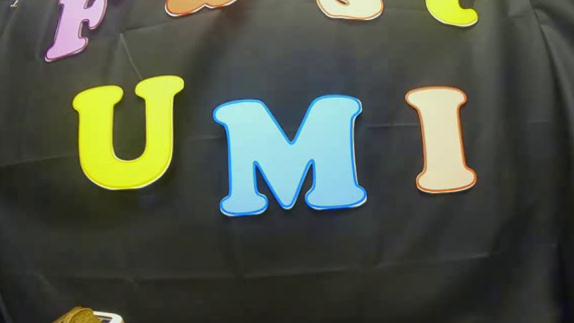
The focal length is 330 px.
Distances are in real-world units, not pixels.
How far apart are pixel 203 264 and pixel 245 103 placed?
43.9 centimetres

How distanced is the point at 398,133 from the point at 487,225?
34.5 cm

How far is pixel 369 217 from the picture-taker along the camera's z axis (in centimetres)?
70.3

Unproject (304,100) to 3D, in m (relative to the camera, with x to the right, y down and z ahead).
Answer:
(0.038, -0.162, 0.742)

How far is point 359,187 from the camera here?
0.711m

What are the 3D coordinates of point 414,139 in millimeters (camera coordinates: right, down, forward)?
(296, -65, 716)

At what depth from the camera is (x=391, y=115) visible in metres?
0.726

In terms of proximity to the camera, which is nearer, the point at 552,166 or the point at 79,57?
the point at 552,166

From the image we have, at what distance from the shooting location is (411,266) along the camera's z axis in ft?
2.240

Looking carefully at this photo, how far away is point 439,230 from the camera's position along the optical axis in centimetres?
68.7

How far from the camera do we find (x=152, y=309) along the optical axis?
0.707 meters

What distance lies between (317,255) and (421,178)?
1.034 feet

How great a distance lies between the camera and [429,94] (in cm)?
72.5

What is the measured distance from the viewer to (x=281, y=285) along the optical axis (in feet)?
2.292

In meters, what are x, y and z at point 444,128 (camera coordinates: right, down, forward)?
(0.376, -0.100, 0.714)

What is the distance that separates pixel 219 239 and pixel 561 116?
3.168ft

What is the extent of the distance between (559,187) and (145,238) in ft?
3.582

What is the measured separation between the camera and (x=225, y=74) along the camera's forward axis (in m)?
0.758

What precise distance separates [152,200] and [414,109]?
0.675 meters

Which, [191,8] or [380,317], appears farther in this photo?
[191,8]
